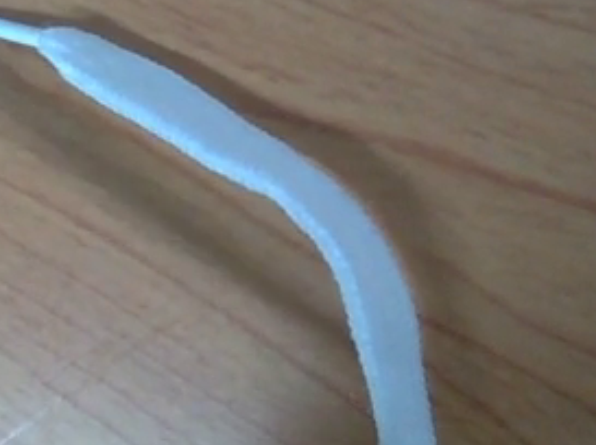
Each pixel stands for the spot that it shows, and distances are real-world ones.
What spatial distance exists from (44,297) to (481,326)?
5.9 centimetres

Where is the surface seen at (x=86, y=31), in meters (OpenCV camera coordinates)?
(-0.029, -0.026, 0.117)

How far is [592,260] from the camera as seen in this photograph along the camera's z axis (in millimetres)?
101

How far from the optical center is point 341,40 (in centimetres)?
10.8

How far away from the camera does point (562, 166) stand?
0.10 m

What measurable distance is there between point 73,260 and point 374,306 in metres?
0.04

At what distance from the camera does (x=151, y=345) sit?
0.373 ft

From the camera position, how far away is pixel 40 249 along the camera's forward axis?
0.388 ft

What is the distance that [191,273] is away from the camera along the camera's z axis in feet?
0.37

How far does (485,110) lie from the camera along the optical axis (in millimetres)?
104

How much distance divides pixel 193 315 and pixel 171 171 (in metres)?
0.02

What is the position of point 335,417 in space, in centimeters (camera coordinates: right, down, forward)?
(0.4, 2.4, 10.7)

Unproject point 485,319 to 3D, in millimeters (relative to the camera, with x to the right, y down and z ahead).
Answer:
(21, 11, 103)

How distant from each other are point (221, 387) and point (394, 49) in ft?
0.15

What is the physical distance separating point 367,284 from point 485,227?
0.01m

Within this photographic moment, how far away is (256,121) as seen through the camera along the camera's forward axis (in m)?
0.11

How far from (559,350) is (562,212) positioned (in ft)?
0.05

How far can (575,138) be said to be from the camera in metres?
0.10
